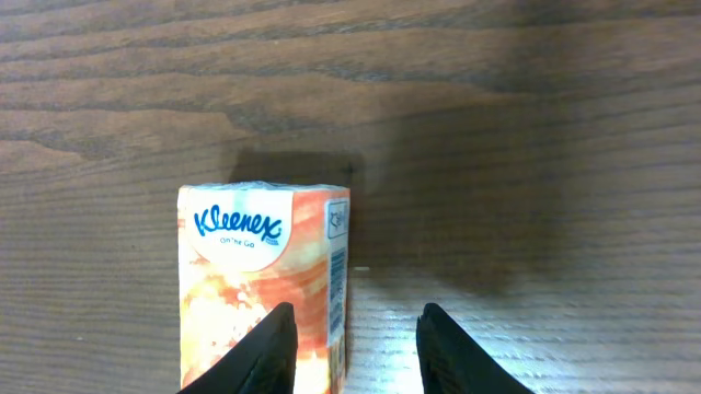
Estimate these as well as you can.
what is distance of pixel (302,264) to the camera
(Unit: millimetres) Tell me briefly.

Measured from the camera, pixel (302,264) is 98 millimetres away.

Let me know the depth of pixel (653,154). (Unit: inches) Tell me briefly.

In this image, the depth of pixel (653,154) is roughly 4.0 inches.

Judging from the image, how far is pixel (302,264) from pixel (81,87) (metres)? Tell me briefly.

The distance separating pixel (302,264) and pixel (81,87) is roughly 0.144 metres.

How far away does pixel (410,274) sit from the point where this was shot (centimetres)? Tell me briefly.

The estimated depth of pixel (410,274) from the camera is 12.2 centimetres.

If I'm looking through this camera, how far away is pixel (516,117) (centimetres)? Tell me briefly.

The distance from the camera to pixel (516,117) is 11.0 centimetres.

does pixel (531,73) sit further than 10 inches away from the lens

No.

